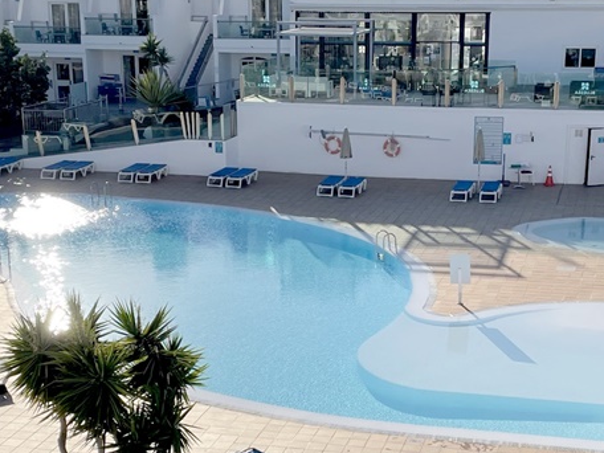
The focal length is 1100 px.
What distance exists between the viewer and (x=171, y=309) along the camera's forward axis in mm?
19498

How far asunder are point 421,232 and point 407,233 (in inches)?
12.4

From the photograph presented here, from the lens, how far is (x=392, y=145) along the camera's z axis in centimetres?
2906

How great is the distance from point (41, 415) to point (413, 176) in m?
16.6

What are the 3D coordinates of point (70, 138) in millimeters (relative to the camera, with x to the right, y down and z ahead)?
(-6467, -2416, 31660)

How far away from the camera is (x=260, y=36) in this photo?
34.6 metres

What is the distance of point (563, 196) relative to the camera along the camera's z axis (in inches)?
1055

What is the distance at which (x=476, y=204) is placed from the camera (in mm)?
26228

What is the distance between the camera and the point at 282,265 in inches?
884

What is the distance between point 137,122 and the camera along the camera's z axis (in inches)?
1221

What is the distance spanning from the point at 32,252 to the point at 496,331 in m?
10.6

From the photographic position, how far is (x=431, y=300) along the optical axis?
62.3 ft

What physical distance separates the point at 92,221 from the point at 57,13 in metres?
16.9

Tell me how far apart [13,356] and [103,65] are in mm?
31233

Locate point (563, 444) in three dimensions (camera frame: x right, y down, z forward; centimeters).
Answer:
(318, 264, 1311)

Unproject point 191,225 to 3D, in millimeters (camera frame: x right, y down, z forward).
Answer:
(-2539, 14, 25691)

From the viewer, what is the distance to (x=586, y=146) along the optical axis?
27.9 meters
